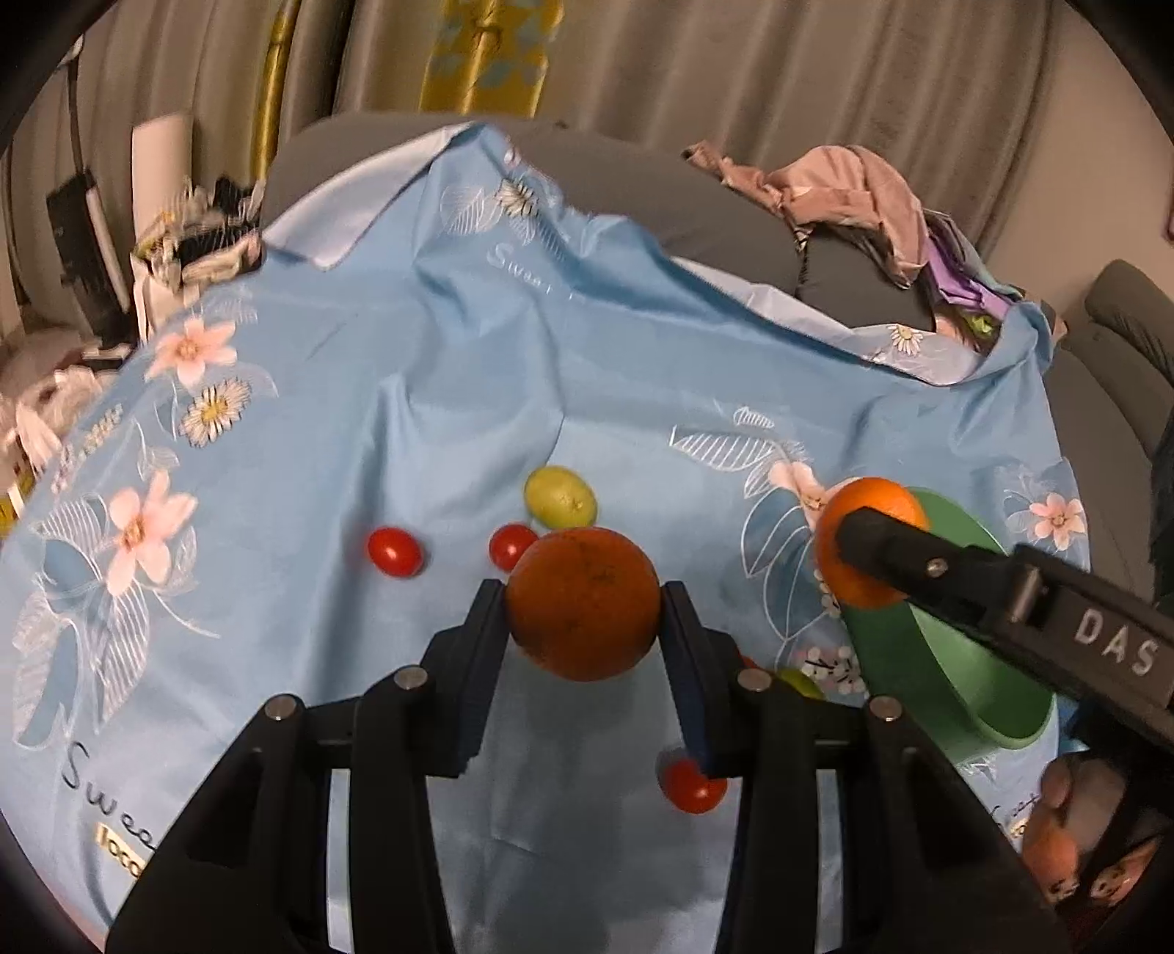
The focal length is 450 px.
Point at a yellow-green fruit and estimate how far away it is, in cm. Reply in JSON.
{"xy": [559, 498], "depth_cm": 25.0}
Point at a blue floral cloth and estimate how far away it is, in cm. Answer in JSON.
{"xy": [455, 411], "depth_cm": 27.4}
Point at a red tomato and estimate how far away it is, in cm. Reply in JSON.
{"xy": [395, 551], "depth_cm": 20.9}
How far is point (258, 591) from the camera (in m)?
0.185
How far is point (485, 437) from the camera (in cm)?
26.9
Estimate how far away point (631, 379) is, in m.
0.393
